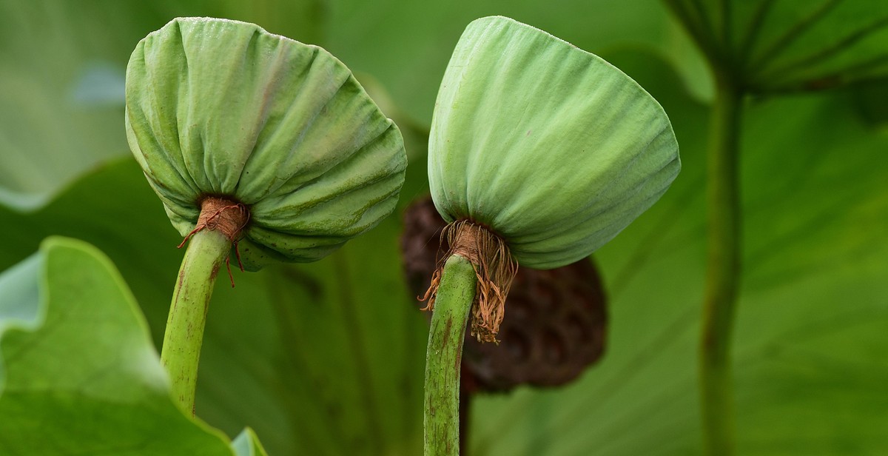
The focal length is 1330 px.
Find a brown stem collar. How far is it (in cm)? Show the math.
Pixel: (485, 271)
Opposite edges: (468, 220), (493, 341)
Size in pixels = sqrt((493 - 468)^2 + (341 - 220)^2) = 124 px
Real size: about 3.7 cm
Depth = focal length * real size / size in pixels = 1330 * 3.7 / 124 = 39.7 cm
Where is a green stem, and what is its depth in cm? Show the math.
Pixel: (191, 313)
Opposite edges: (180, 407), (207, 229)
Size in pixels = sqrt((207 - 180)^2 + (407 - 229)^2) = 180 px
Real size: about 5.0 cm
Depth = focal length * real size / size in pixels = 1330 * 5.0 / 180 = 36.9 cm
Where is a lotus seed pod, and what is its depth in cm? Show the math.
Pixel: (259, 138)
Opposite edges: (129, 63), (390, 212)
Size in pixels = sqrt((390 - 129)^2 + (212 - 63)^2) = 301 px
Real size: about 8.7 cm
Depth = focal length * real size / size in pixels = 1330 * 8.7 / 301 = 38.4 cm
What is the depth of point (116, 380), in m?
0.37
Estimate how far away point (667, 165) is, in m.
0.39
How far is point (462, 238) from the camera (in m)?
0.39
